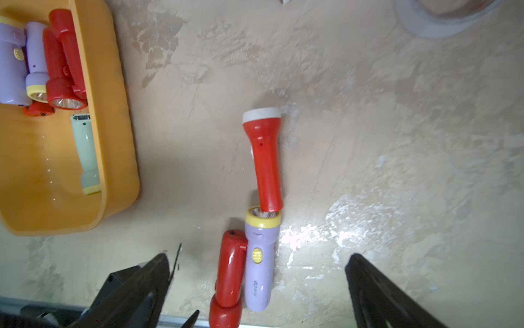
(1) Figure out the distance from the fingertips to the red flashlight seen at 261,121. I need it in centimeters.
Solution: Around 14.7 cm
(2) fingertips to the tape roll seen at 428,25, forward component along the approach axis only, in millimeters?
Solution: Around 163 mm
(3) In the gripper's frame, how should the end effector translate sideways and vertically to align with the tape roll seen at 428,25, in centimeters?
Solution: Right: 17.0 cm, then up: 12.0 cm
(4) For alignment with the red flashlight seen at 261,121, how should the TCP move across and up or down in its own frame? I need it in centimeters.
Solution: Right: 0.1 cm, then up: 3.4 cm
